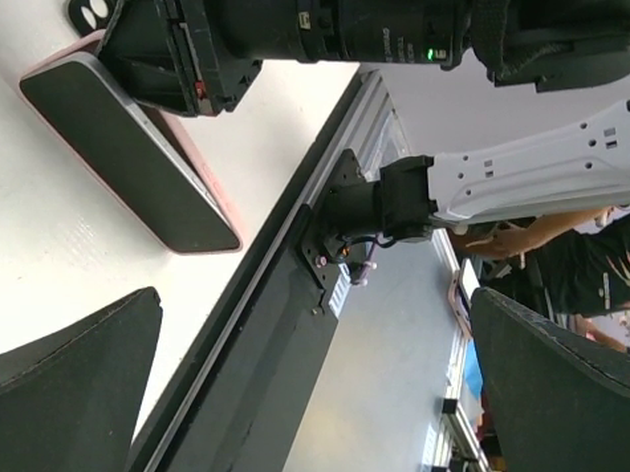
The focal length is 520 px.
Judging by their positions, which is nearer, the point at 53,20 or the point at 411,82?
the point at 53,20

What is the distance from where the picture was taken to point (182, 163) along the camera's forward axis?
1.052ft

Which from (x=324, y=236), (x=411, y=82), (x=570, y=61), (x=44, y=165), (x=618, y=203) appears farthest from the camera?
(x=411, y=82)

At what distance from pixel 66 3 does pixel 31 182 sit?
12.9 centimetres

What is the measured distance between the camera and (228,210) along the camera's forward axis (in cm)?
35.0

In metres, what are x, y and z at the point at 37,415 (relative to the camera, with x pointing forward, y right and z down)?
(0.085, -0.046, 0.029)

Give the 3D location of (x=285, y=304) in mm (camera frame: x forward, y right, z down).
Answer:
(524, -29, 69)

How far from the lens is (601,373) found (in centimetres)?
8.4

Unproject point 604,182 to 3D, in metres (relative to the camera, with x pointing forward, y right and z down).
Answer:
(0.416, 0.234, -0.043)

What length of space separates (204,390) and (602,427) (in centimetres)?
37.8

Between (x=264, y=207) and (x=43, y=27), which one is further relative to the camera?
(x=264, y=207)

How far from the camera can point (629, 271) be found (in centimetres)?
183.8

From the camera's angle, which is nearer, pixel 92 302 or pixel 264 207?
pixel 92 302

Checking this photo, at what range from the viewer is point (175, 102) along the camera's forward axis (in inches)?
10.78

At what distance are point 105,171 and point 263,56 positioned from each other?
0.156 meters

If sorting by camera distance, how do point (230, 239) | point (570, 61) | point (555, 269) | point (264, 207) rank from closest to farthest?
point (570, 61) < point (230, 239) < point (264, 207) < point (555, 269)

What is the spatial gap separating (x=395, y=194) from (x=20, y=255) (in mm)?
362

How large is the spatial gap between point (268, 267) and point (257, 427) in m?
0.150

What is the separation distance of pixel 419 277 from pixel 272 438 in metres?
0.468

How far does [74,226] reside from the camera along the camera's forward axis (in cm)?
33.4

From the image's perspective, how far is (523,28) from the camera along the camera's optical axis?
7.89 inches

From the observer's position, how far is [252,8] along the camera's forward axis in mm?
223

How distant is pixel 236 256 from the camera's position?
1.554ft
